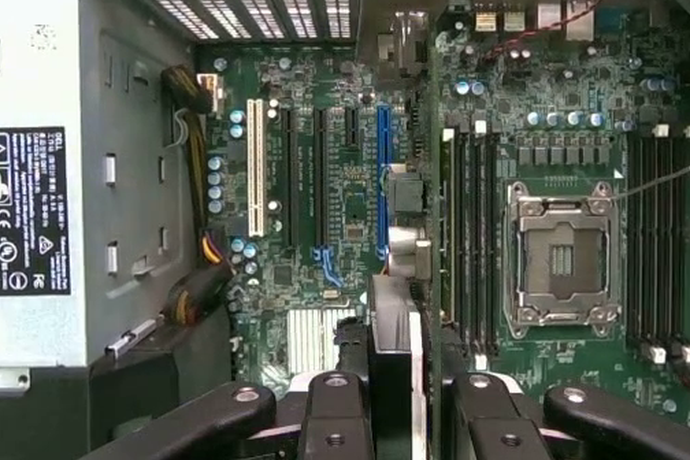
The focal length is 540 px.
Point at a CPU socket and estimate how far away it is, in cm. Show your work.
Pixel: (560, 238)
Opposite edges: (560, 195), (562, 324)
Size in the image = √((562 − 560)² + (324 − 195)²) = 129 px
Physical size ≈ 8.4 cm
Distance = focal length × physical size ÷ size in the image = 540 × 8.4 ÷ 129 = 35.2 cm
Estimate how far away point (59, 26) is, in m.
0.204
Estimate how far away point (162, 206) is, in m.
0.293
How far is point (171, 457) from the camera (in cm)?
8.3
